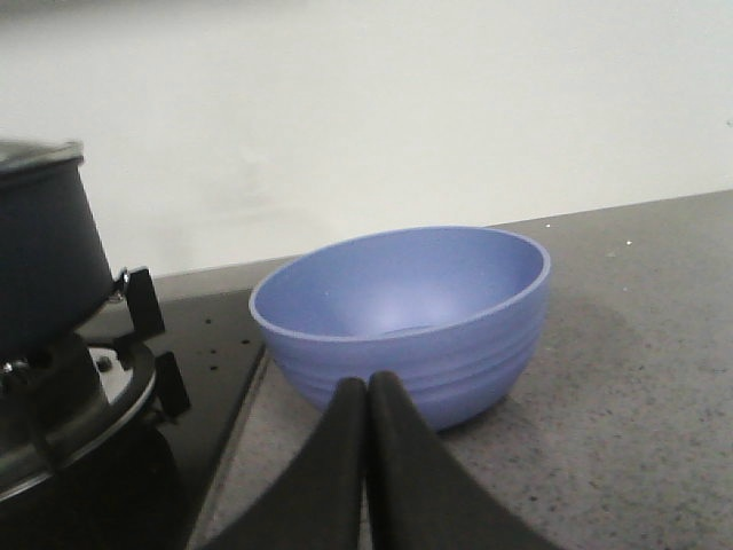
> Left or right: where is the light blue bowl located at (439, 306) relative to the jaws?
right
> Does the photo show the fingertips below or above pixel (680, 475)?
above
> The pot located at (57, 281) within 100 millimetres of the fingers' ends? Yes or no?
no
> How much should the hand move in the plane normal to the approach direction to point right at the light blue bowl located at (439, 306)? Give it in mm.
45 millimetres to the right, then 76 millimetres down
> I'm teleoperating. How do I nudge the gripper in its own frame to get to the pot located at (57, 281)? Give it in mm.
160 millimetres to the left, then 41 millimetres down, then 174 millimetres forward
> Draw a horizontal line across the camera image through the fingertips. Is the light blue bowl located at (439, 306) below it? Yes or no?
no
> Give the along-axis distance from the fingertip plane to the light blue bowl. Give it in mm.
216 millimetres
